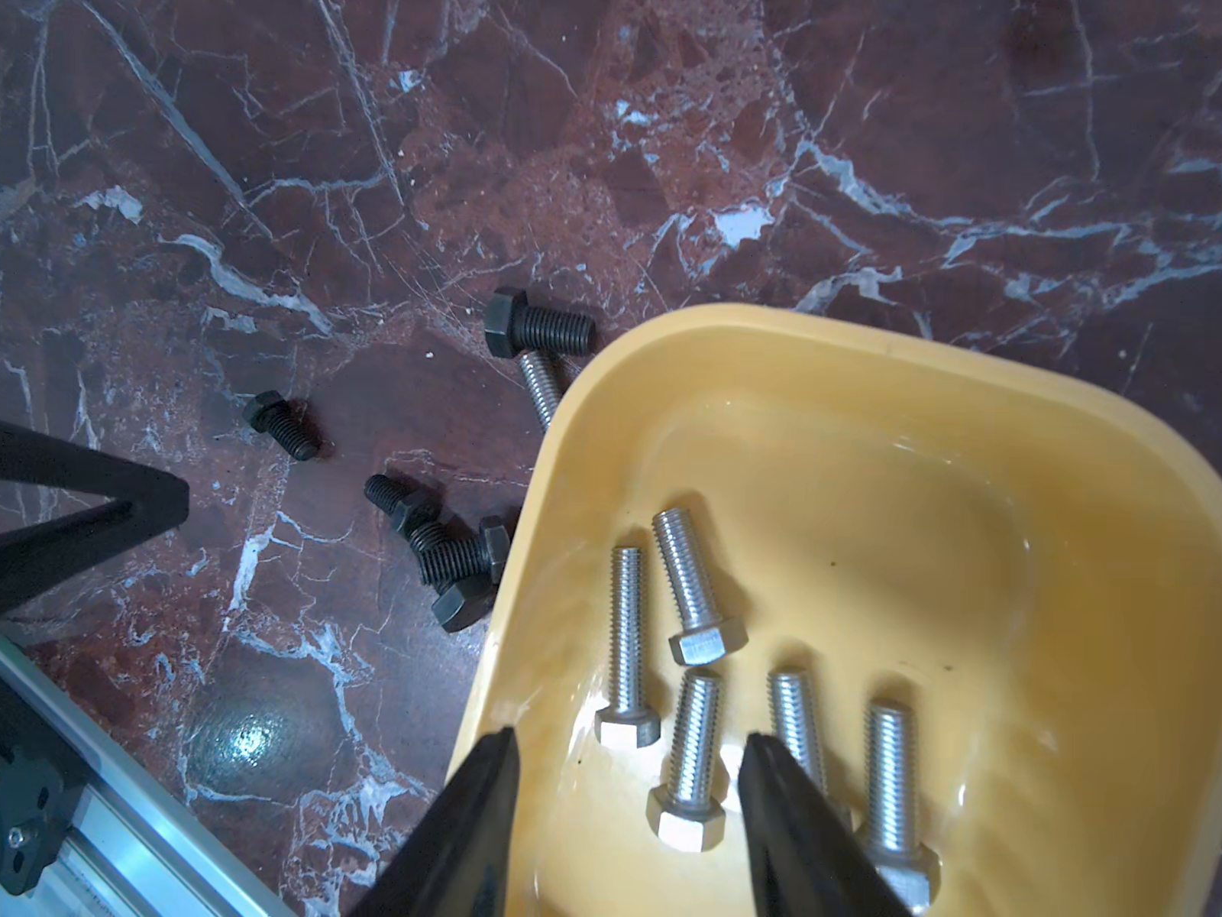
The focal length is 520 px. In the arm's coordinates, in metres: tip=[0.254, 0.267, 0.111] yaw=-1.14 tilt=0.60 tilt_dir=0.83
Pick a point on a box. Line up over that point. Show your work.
Box: at (1100, 475)
Spot straight below the gripper: (687, 646)
Error right in the picture: about 0.104 m
Error up in the picture: about 0.050 m
Picture right, in the arm's axes = (cos(yaw), sin(yaw)) = (cos(-1.14), sin(-1.14)) = (0.418, -0.909)
Picture up, in the arm's axes = (-sin(yaw), cos(yaw)) = (0.909, 0.418)
Move = error right * picture right + error up * picture up = 0.104 * (0.418, -0.909) + 0.050 * (0.909, 0.418) = (0.089, -0.074) m
Target = tip + move = (0.254, 0.267) + (0.089, -0.074) = (0.343, 0.193) m
Length of the move = sqrt(0.089^2 + (-0.074)^2) = 0.116 m
Lined up before moving (within 0.02 m)? 0.116 >= 0.02, so no
